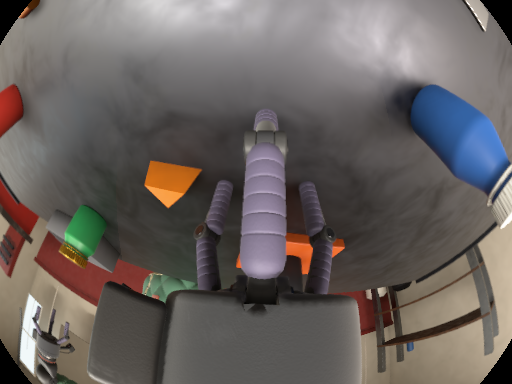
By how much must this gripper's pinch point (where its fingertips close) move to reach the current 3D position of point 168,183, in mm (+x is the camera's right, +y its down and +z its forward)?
(-77, 7, -2)

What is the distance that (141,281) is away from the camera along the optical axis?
167.1cm

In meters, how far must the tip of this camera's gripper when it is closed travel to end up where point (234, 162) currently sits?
0.027

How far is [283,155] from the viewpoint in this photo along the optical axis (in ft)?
0.208

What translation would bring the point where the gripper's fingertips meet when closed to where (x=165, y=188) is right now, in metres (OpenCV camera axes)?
(-0.078, 0.011, -0.005)

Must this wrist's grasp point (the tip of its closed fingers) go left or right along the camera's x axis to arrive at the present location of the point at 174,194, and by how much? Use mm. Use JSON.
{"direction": "left", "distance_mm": 71}

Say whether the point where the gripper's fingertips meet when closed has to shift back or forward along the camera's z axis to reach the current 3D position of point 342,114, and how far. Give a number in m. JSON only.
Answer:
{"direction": "back", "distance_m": 0.030}

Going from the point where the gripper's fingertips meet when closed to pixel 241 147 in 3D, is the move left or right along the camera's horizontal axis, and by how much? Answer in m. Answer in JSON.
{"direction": "left", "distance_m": 0.018}

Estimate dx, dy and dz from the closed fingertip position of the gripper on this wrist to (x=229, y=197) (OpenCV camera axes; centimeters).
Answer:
(-2.9, 1.8, 1.0)

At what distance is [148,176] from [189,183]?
0.038 m

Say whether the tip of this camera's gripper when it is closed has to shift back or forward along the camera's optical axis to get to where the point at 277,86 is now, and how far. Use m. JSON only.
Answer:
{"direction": "back", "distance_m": 0.039}

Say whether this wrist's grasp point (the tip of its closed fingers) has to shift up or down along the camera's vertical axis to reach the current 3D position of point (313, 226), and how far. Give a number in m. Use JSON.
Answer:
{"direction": "down", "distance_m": 0.037}

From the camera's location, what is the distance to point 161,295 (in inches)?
20.42

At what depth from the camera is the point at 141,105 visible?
0.330 feet

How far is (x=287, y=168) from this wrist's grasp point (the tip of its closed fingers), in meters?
0.019

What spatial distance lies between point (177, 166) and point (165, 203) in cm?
3.3

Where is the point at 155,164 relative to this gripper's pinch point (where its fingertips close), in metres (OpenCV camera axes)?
(-0.095, -0.010, 0.005)

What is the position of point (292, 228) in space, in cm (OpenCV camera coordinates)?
(4.3, 4.3, 20.1)

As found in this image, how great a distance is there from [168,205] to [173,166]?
0.034 meters

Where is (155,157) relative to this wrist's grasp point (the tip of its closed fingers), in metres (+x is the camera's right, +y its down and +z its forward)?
(-0.095, -0.016, 0.004)
